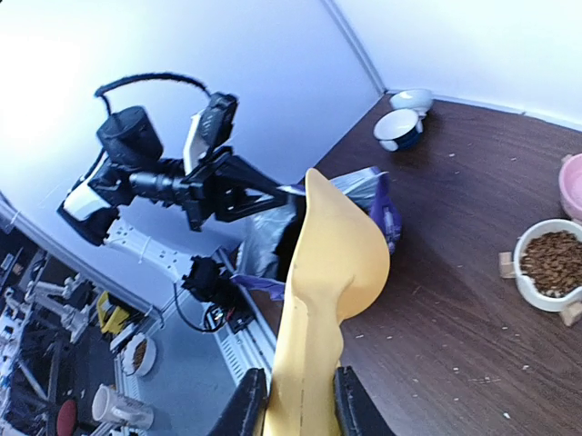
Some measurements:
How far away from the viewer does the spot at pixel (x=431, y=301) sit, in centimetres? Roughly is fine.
44cm
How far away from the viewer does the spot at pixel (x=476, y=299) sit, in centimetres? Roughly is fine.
40cm
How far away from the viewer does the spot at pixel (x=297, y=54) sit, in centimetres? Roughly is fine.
77cm
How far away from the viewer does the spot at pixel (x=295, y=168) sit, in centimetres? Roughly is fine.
89cm
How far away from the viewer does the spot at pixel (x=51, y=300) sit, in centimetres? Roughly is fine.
103cm
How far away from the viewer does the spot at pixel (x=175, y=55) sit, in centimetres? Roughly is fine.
63cm
